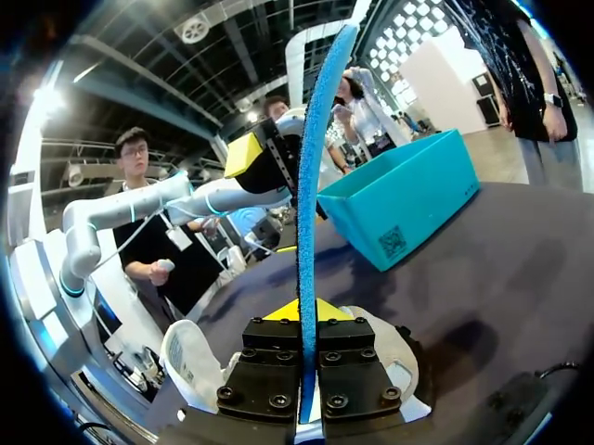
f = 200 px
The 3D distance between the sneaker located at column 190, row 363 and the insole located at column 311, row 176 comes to 15.7 centimeters.
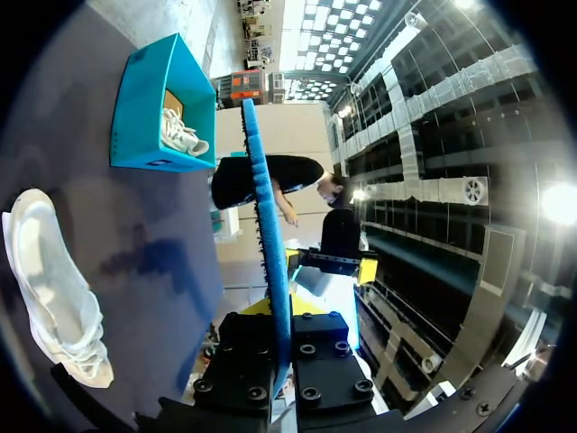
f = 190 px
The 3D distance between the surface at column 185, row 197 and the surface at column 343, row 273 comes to 61.8 centimeters.
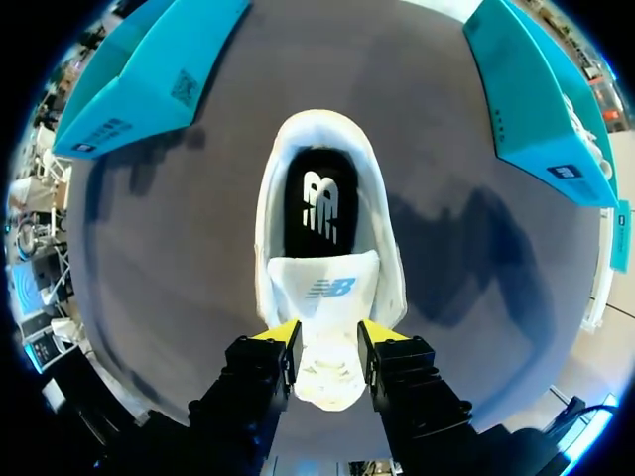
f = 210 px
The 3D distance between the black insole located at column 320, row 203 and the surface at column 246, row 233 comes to 9.8 centimeters.
